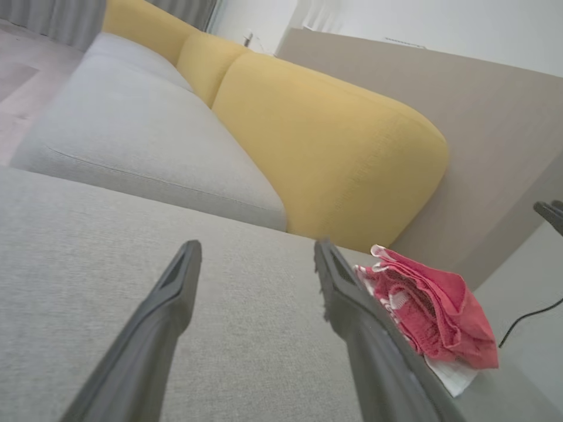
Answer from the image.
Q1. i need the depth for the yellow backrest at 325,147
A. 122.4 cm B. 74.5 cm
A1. B

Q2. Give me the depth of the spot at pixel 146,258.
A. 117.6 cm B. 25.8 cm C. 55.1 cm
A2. B

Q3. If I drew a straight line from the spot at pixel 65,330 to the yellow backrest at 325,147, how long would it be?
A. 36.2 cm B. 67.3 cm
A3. B

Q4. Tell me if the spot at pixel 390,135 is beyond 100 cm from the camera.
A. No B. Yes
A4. A

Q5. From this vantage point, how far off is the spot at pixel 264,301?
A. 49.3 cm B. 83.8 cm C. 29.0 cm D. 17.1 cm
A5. C

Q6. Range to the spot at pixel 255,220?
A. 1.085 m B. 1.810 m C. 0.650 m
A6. C

